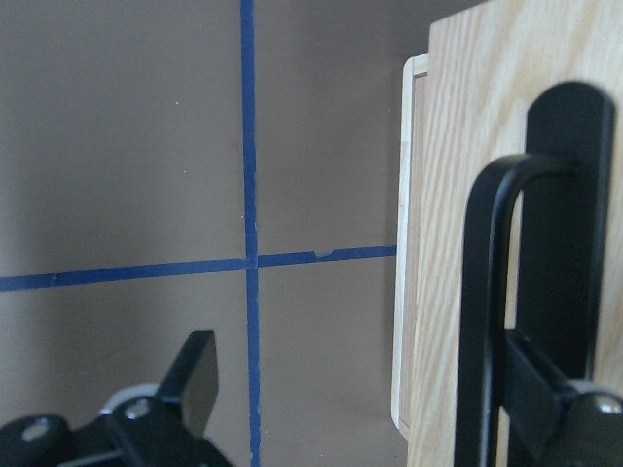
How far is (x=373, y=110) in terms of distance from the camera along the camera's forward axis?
38.3cm

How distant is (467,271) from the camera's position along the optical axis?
14.1cm

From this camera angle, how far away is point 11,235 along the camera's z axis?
0.308m

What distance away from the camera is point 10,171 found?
301mm

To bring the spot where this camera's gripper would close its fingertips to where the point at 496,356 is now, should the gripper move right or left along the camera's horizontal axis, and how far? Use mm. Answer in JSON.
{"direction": "right", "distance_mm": 42}

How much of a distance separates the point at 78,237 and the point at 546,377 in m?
0.312

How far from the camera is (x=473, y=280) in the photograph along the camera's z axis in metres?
0.139

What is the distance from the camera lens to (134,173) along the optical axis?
0.328 metres

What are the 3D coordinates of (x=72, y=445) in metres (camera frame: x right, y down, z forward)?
(-0.052, 0.045, 0.095)

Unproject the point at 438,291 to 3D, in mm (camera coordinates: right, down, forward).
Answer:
(57, 28, 217)

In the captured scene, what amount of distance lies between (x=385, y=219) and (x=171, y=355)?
0.699ft

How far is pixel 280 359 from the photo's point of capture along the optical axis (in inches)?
15.66

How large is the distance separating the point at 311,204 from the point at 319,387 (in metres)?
0.170

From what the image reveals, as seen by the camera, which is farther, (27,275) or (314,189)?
(314,189)

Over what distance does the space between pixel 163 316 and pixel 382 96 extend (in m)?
0.252

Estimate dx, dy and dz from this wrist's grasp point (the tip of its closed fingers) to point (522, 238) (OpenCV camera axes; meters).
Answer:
(0.063, -0.036, 0.007)

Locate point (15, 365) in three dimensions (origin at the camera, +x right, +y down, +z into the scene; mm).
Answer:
(-218, 96, 325)

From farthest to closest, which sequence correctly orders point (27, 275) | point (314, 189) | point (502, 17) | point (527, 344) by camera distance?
1. point (314, 189)
2. point (27, 275)
3. point (502, 17)
4. point (527, 344)

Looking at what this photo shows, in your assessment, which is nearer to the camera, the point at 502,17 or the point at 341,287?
the point at 502,17

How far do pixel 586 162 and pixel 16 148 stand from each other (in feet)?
1.071

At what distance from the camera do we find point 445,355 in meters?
0.214

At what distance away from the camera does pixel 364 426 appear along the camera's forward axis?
44.3 centimetres

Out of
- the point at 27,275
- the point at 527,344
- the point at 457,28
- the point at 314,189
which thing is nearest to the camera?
the point at 527,344

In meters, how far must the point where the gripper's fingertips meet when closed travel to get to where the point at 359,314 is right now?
0.261

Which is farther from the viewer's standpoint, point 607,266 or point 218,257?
point 218,257

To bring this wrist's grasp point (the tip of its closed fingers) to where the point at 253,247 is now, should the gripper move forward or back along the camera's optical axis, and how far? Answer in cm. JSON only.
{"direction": "forward", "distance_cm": 21.0}

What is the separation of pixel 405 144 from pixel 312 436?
0.917ft
